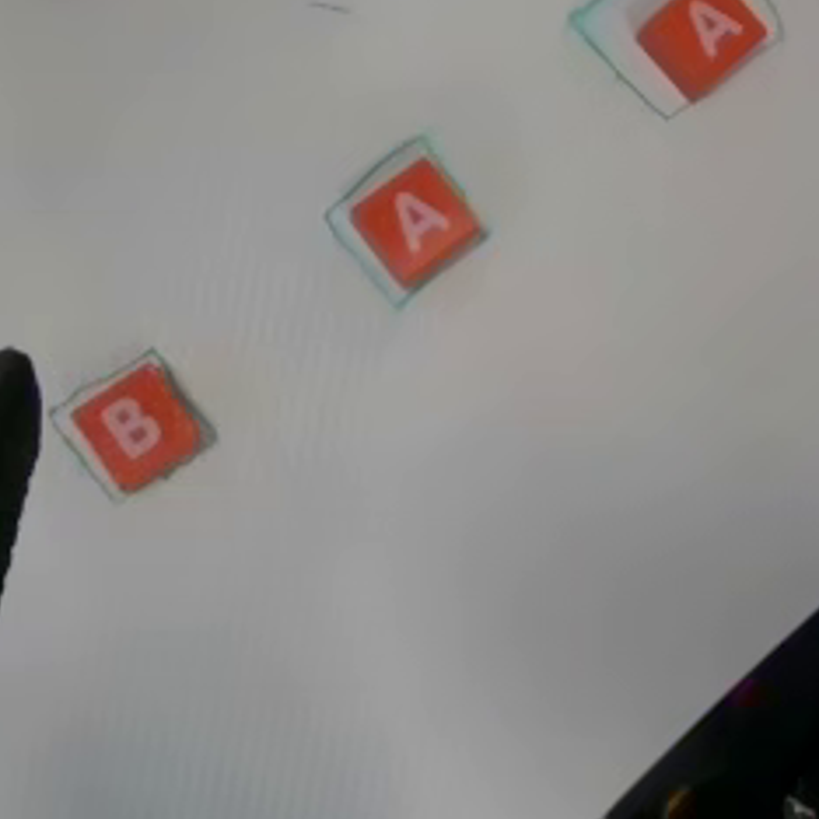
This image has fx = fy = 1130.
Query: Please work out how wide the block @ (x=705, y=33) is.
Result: 33 millimetres
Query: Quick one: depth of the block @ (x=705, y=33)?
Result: 370 millimetres
